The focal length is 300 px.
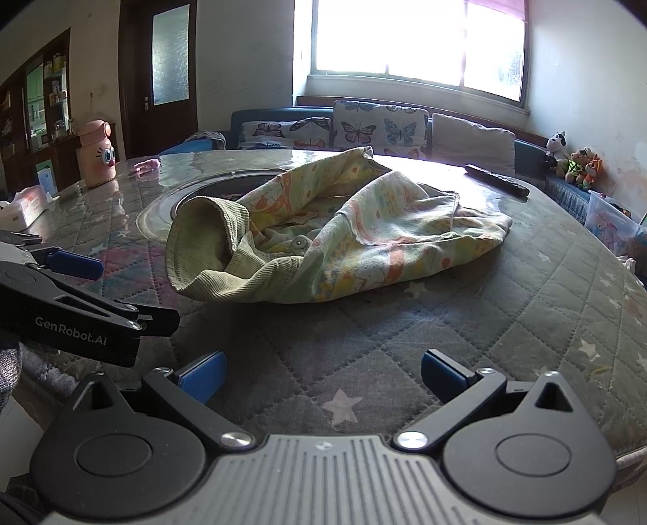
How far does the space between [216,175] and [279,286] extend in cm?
40.1

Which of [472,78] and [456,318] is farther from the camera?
[472,78]

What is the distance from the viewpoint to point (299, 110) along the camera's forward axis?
1.754 metres

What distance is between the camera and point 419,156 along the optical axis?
5.449ft

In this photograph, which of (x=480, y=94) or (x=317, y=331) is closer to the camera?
(x=317, y=331)

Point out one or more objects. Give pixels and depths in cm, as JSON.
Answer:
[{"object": "dark remote", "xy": [497, 180], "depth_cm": 53.1}, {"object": "pink bottle", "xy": [97, 154], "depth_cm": 46.8}]

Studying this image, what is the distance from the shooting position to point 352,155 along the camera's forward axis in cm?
35.6

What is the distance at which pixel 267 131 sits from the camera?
68.51 inches

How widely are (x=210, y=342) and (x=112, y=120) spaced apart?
2.985m

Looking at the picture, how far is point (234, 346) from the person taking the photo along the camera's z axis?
177 mm

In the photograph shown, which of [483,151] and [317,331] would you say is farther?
[483,151]

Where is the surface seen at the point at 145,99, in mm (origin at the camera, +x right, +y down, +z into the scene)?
(-1698, -1709, 2100)

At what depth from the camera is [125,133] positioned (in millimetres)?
2074

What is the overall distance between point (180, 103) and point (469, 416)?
8.959ft

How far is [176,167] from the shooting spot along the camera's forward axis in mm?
561

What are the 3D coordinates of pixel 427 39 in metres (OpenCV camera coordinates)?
(0.926, -2.147, 1.932)

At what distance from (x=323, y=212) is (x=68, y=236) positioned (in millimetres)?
357

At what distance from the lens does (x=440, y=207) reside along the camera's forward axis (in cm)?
35.2
